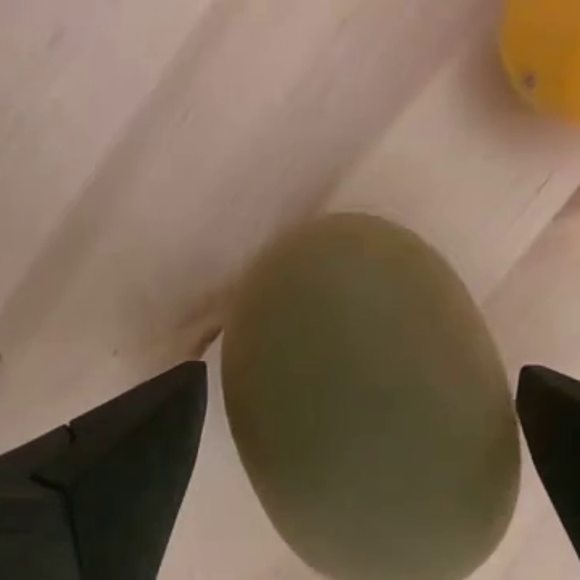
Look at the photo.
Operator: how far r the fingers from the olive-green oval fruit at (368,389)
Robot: 19 mm
